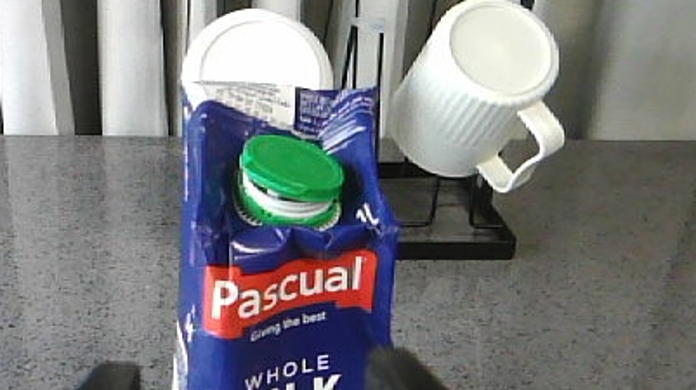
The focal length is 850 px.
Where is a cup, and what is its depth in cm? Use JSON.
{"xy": [483, 71], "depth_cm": 49.1}
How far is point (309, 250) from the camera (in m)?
0.232
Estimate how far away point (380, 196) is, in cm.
23.4
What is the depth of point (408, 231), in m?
0.594
